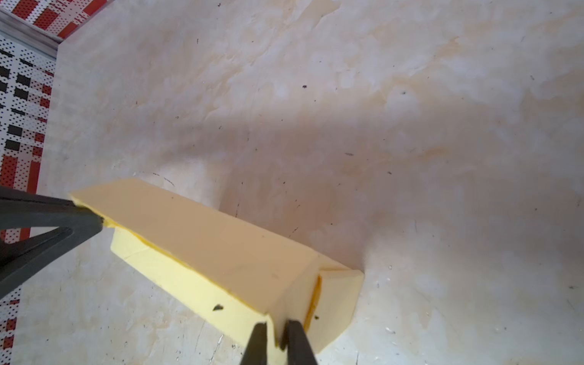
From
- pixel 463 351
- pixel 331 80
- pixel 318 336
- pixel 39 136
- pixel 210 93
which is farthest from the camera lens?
pixel 39 136

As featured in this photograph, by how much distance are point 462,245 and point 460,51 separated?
126mm

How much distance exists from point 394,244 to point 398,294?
3.2 centimetres

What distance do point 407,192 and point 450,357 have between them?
10.1cm

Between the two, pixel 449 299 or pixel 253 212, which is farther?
pixel 253 212

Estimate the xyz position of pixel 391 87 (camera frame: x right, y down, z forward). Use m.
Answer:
(0.077, -0.070, 0.211)

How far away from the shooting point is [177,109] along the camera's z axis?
324 millimetres

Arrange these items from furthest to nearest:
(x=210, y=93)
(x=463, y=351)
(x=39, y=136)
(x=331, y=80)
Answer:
(x=39, y=136) → (x=210, y=93) → (x=331, y=80) → (x=463, y=351)

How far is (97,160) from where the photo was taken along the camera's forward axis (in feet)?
1.287

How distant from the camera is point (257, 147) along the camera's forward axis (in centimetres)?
25.8

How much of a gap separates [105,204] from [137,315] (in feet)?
0.693

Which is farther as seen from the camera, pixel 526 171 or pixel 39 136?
pixel 39 136

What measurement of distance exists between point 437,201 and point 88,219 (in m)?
0.229

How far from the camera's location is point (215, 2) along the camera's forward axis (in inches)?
12.82

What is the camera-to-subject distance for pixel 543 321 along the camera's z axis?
151 mm

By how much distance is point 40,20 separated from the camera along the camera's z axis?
0.530m

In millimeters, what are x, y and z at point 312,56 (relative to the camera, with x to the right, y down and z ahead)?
(18, -110, 248)

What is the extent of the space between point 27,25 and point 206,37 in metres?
0.534

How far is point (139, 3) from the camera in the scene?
16.26 inches

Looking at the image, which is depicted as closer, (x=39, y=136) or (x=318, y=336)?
(x=318, y=336)

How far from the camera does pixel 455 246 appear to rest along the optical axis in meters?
0.174

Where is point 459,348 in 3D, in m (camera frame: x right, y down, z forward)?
(0.103, 0.096, 0.164)

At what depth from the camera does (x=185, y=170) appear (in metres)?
0.298
